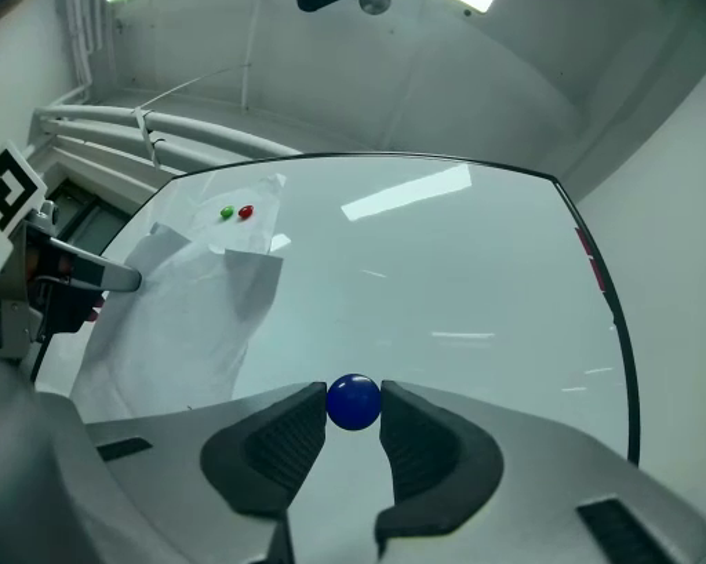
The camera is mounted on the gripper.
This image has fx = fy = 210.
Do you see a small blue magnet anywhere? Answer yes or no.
Yes
